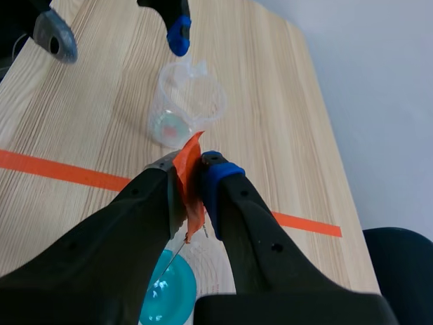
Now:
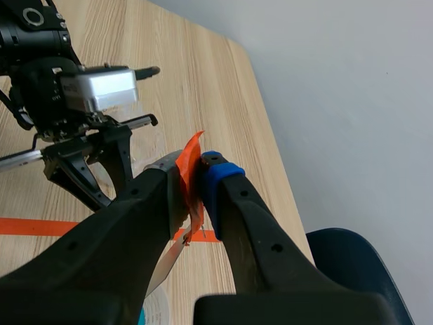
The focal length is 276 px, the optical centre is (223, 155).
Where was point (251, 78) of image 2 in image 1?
[308, 63]
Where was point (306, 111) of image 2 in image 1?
[361, 106]
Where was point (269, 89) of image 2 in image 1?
[322, 79]
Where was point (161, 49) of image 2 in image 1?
[219, 21]
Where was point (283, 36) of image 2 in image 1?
[347, 20]
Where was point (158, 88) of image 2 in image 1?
[216, 58]
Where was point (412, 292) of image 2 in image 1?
out of view
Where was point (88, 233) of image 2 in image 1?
on the gripper
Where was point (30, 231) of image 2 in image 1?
[83, 181]
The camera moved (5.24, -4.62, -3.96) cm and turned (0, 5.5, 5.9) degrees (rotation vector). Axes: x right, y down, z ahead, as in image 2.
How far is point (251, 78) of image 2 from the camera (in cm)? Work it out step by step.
Match in image 1: (308, 63)
Lens distortion: small
Corrected for the turn = (308, 63) rotated by (0, -5.5, -5.9) degrees = (270, 58)
Disparity in y = 58 - 78 = -20 px
Pixels from centre = 58 - 155 = -97 px
Depth = (focal length · move down - pixels from centre · move ahead) / disparity = (276 · (-4.62) - (-97) · (-3.96)) / (-20) = (-1275.12 - 384.12) / (-20) = -1659.24 / (-20) = 83.0 cm
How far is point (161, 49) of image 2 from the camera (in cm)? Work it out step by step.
Match in image 1: (219, 21)
Lens distortion: small
Corrected for the turn = (219, 21) rotated by (0, -5.5, -5.9) degrees = (179, 22)
Disparity in y = 22 - 49 = -27 px
Pixels from centre = 22 - 155 = -133 px
Depth = (focal length · move down - pixels from centre · move ahead) / disparity = (276 · (-4.62) - (-133) · (-3.96)) / (-27) = (-1275.12 - 526.68) / (-27) = -1801.8 / (-27) = 66.7 cm
